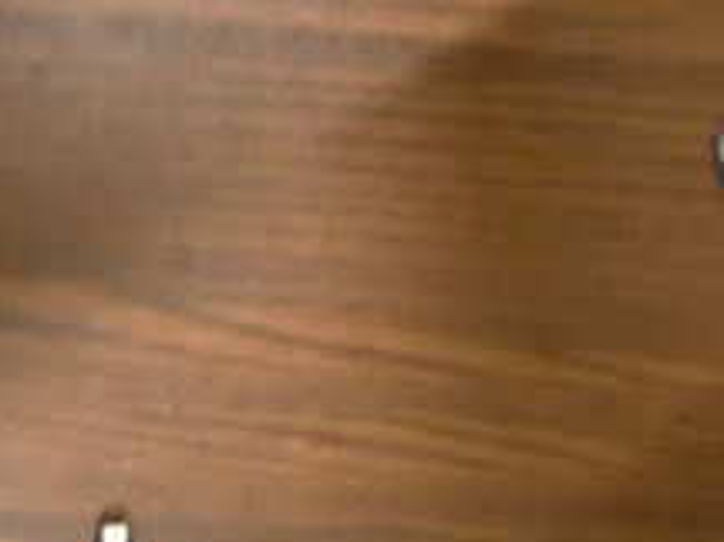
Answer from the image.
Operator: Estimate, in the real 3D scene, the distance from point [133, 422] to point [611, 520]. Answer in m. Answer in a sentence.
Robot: I get 0.187 m.
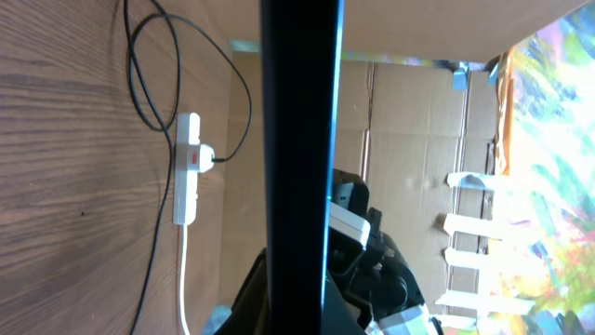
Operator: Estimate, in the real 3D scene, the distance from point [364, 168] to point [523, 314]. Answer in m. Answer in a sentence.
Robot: I get 0.714 m.
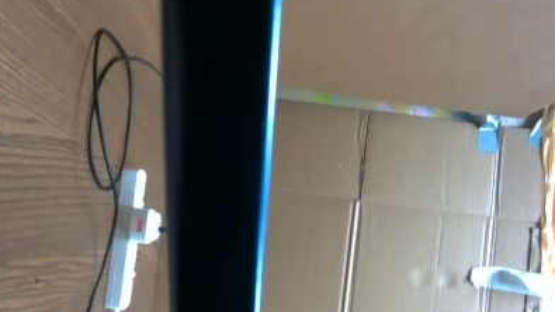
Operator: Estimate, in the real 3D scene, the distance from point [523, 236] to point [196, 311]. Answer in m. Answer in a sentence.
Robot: I get 1.178 m.
